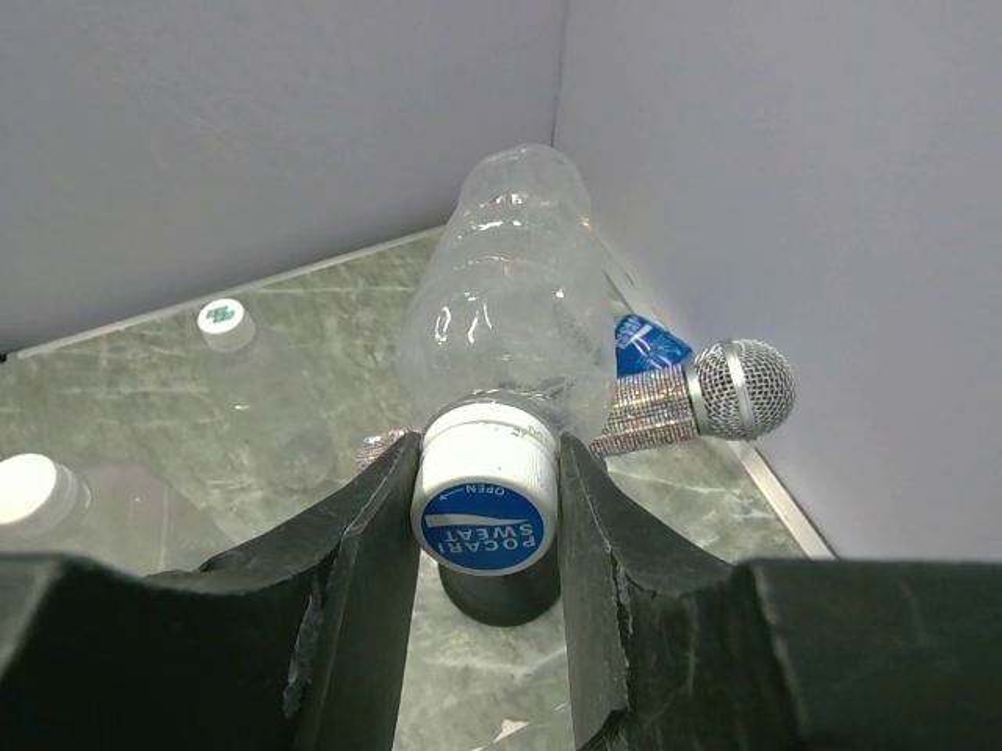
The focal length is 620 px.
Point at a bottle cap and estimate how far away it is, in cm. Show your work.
Position in the image: (39, 492)
Endpoints: (44, 456), (44, 532)
Span in the image = 532 - 456 = 76 px
Physical span ≈ 3.9 cm
Distance from the camera = focal length × physical span / span in the image = 620 × 3.9 / 76 = 31.8 cm
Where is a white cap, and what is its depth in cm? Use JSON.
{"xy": [486, 488], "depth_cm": 11.8}
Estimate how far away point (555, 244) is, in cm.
18.4
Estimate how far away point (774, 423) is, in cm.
29.0
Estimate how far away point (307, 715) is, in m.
0.071
